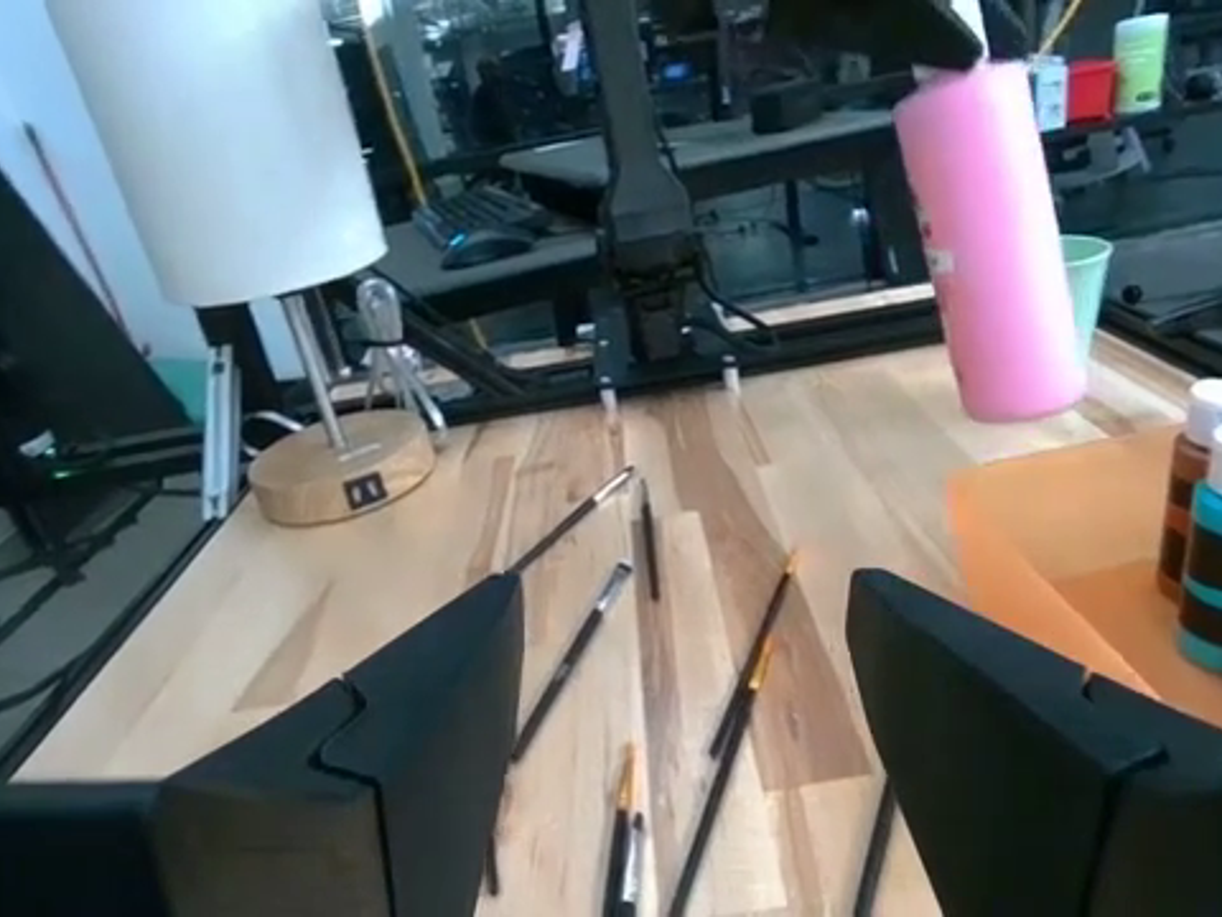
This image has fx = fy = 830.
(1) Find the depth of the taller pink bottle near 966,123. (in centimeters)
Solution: It's roughly 30.2 cm from the lens.
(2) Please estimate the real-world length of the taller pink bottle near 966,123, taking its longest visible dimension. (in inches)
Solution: Probably 5.3 in.
